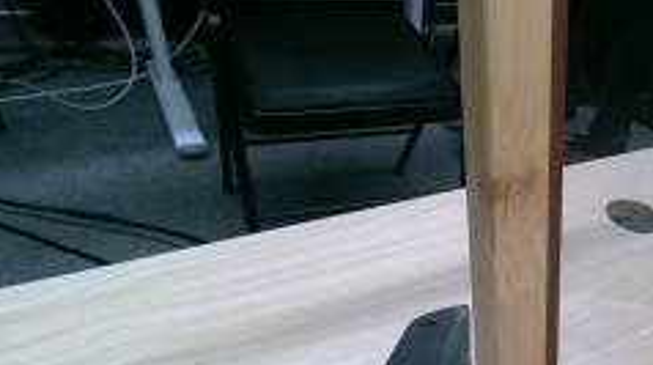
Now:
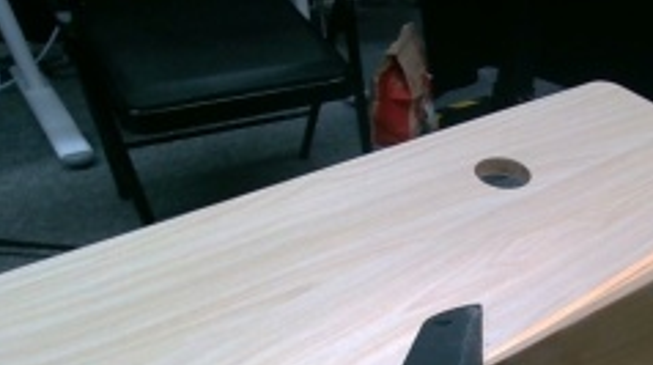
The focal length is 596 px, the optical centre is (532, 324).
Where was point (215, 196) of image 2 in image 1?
[311, 199]
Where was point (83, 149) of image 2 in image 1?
[198, 142]
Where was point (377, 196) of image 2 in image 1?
hidden
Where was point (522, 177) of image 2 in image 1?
[650, 222]
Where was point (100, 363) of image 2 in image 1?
[232, 361]
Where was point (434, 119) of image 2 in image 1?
hidden
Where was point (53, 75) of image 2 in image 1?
[182, 71]
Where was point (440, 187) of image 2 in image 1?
[570, 223]
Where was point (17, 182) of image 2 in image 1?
[136, 165]
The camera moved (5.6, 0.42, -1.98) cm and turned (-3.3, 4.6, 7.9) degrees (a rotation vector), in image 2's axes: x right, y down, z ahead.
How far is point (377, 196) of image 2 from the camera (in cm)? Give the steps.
Match in image 1: hidden, so can't triangulate
Estimated depth ≈ 47.3 cm
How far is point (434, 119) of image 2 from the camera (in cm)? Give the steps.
Match in image 1: hidden, so can't triangulate
Estimated depth ≈ 170.9 cm
